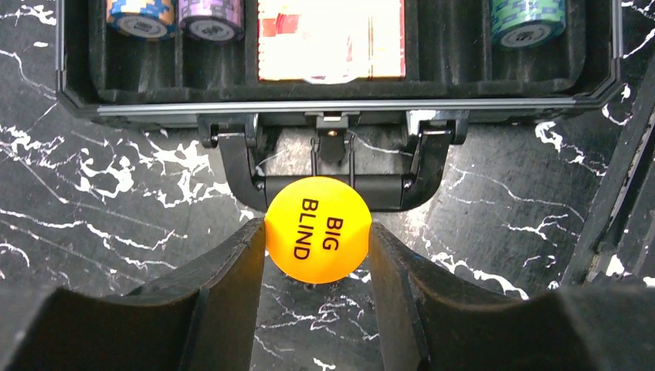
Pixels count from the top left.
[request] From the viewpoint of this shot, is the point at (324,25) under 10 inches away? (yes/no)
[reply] Yes.
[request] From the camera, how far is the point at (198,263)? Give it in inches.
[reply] 3.7 inches.
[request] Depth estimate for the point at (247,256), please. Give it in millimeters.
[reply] 109 millimeters.
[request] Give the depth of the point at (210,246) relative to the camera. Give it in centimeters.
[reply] 23.8 centimeters.
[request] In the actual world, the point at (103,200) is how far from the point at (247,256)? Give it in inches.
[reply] 7.4 inches.
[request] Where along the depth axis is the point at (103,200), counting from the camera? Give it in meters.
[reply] 0.240 meters.
